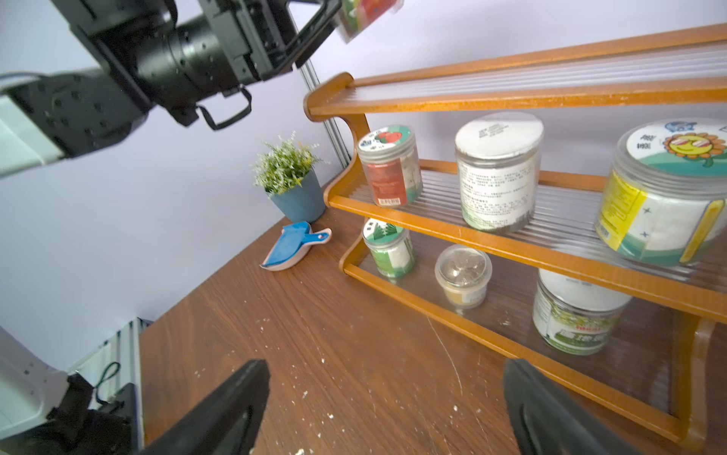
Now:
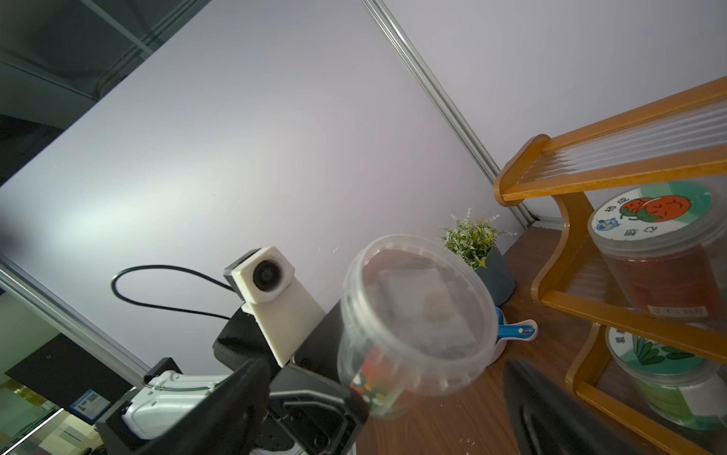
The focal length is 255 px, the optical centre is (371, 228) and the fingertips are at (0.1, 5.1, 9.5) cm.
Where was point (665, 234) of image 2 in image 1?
[385, 149]
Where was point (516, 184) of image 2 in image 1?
[322, 104]
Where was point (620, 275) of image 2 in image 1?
[368, 179]
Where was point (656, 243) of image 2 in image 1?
[381, 153]
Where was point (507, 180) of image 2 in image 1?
[315, 99]
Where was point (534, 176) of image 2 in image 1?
[335, 102]
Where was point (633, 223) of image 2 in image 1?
[376, 143]
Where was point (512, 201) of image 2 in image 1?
[316, 116]
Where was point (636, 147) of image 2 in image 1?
[398, 93]
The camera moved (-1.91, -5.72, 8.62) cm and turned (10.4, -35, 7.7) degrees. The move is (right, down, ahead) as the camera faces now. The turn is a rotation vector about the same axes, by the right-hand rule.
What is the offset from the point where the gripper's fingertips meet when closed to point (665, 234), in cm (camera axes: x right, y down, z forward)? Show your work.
In image 1: (385, 149)
Lens distortion: small
Corrected for the turn = (385, 149) rotated by (-10.4, 35, -7.7) degrees = (554, 172)
Parallax in x = 554 - 665 = -111 px
Pixels from centre = 554 - 371 = 183 px
Depth = (focal length * move right - pixels from centre * move ahead) / parallax = (255 * (-1.91) - 183 * 8.62) / (-111) = (-487.05 - 1577.46) / (-111) = -2064.51 / (-111) = 18.6 cm
Right of the camera = (x - centre x) * depth / focal length = (665 - 371) * 18.6 / 255 = 21.4 cm
Down from the camera = (y - centre y) * depth / focal length = (234 - 228) * 18.6 / 255 = 0.4 cm
Offset = (right, down, depth) - fingertips = (21.4, 0.4, 18.6) - (0.1, 5.1, 9.5) = (21.3, -4.7, 9.1) cm
Between the fingers? no
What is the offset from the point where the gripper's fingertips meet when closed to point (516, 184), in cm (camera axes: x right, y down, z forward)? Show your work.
In image 1: (322, 104)
Lens distortion: small
Corrected for the turn = (322, 104) rotated by (-10.4, 35, -7.7) degrees = (469, 150)
Parallax in x = 469 - 516 = -47 px
Pixels from centre = 469 - 371 = 98 px
Depth = (focal length * move right - pixels from centre * move ahead) / parallax = (255 * (-1.91) - 98 * 8.62) / (-47) = (-487.05 - 844.76) / (-47) = -1331.81 / (-47) = 28.3 cm
Right of the camera ~ 16.1 cm
Down from the camera ~ -4.5 cm
Offset = (right, down, depth) - fingertips = (16.1, -4.5, 28.3) - (0.1, 5.1, 9.5) = (16.0, -9.6, 18.8) cm
Between the fingers? no
